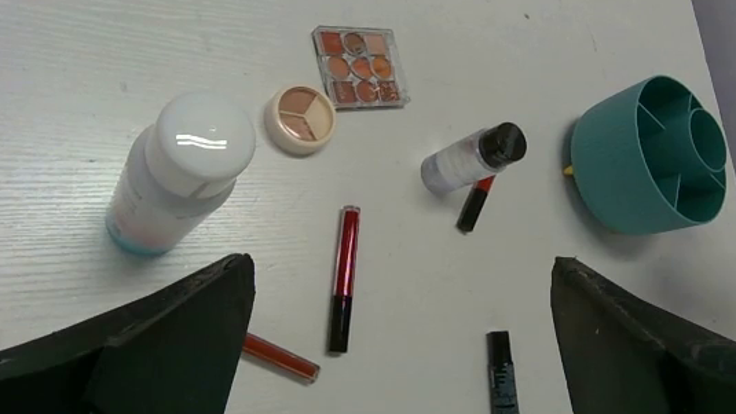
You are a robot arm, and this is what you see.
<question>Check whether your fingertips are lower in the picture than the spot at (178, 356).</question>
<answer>No.</answer>
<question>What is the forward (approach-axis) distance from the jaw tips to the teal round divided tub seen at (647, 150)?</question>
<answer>27.3 cm forward.</answer>
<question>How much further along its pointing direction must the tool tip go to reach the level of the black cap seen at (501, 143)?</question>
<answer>About 19.3 cm.</answer>
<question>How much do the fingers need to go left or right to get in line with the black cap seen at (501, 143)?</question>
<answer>My estimate is 6.2 cm to the right.</answer>
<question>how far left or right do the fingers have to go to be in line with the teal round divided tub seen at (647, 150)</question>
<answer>Close to 21.3 cm to the right.</answer>
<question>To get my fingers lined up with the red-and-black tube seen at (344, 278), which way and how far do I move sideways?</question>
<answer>4.7 cm to the left, more or less.</answer>
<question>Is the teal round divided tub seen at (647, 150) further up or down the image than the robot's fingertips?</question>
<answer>In the image, the teal round divided tub seen at (647, 150) appears further up.</answer>
